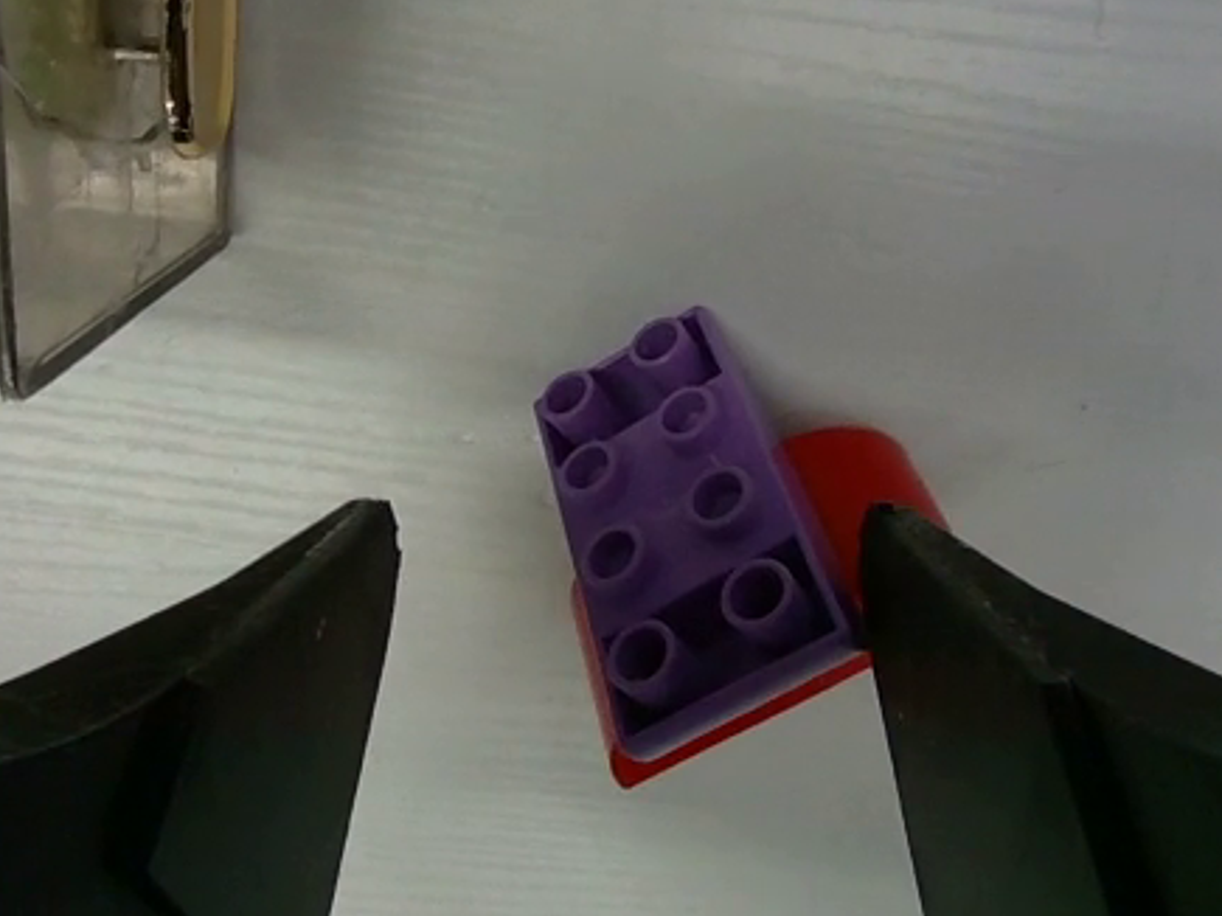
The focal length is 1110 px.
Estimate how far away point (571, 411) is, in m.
0.17
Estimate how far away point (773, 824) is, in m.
0.21
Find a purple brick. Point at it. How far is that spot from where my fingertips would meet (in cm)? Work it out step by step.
Where the fingertips would meet: pixel (622, 527), depth ~ 14.9 cm
Purple brick: pixel (717, 613), depth ~ 13.9 cm
Ahead = object depth - fingertip depth = 13.9 - 14.9 = -1.0 cm
Right of the fingertips ~ 1.2 cm
Down from the fingertips ~ 1.0 cm
Straight-line distance = sqrt(ahead**2 + right**2 + down**2) = sqrt((-1.0)**2 + 1.2**2 + 1.0**2) = 1.9 cm
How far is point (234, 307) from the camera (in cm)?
17.6
